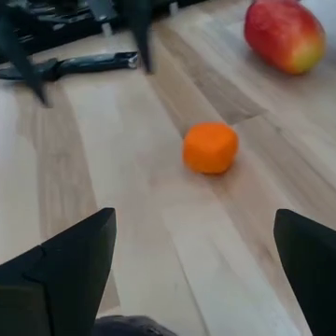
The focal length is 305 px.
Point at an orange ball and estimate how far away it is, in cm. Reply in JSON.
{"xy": [210, 147], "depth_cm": 21.8}
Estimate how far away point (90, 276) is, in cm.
8.1
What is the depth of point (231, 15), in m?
0.43
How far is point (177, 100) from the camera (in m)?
0.31
